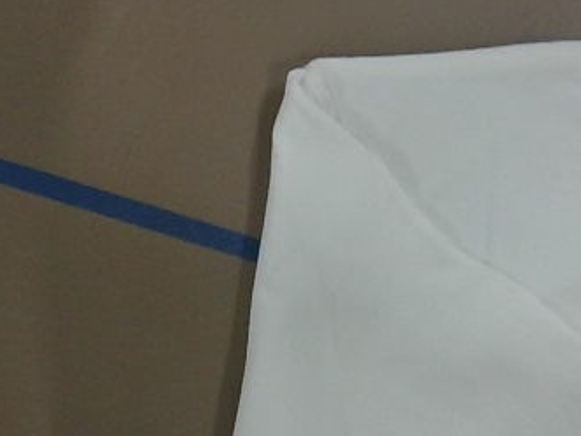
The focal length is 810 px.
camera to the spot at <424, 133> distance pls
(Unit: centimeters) 36.6
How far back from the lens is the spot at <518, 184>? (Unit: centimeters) 37.1
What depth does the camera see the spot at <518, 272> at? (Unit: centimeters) 36.4
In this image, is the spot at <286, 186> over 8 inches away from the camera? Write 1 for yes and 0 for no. 1
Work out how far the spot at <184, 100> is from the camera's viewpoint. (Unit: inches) 13.7
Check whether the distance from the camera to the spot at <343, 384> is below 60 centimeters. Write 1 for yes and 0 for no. 1
